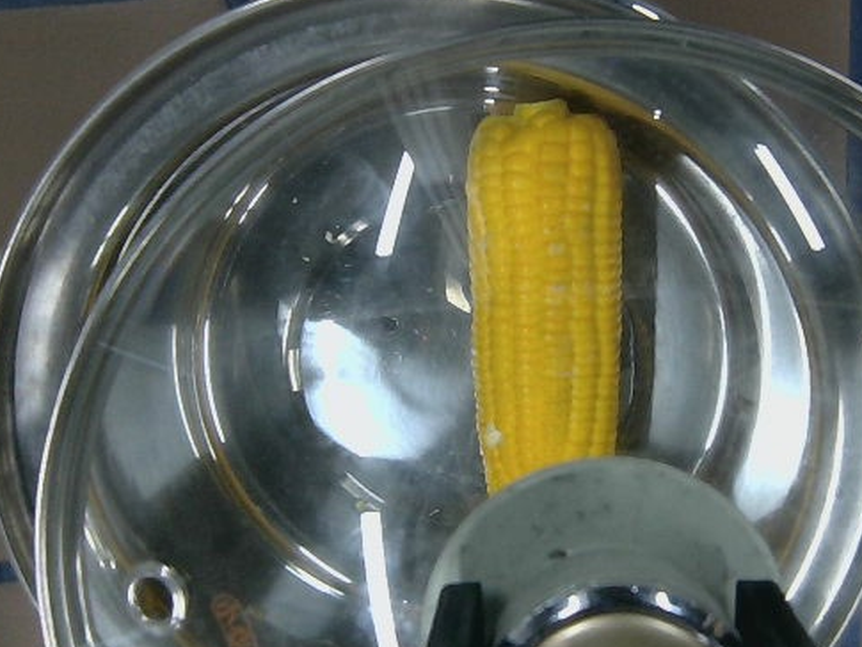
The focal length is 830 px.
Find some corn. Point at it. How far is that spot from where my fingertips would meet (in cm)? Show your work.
Where the fingertips would meet: pixel (609, 628), depth ≈ 16.0 cm
Corn: pixel (546, 173), depth ≈ 23.0 cm
Ahead = object depth − fingertip depth = 23.0 − 16.0 = 7.0 cm
Right of the fingertips ≈ -1.2 cm
Down from the fingertips ≈ -10.2 cm
Distance = √(ahead² + right² + down²) = √(7.0² + (-1.2)² + (-10.2)²) = 12.4 cm
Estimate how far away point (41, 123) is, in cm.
31.8
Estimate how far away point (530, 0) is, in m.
0.20
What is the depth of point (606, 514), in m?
0.14
